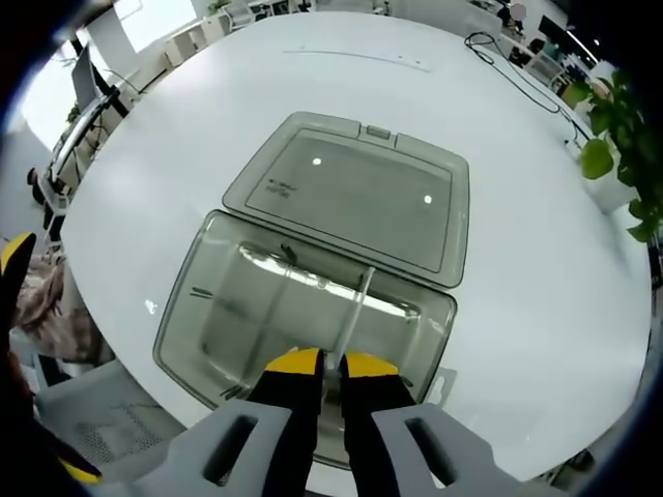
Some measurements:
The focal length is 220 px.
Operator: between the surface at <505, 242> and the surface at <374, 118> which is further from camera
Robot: The surface at <374, 118>.
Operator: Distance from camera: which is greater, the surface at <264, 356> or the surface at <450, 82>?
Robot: The surface at <450, 82>.
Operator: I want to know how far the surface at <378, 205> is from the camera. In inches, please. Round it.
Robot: 6 inches.
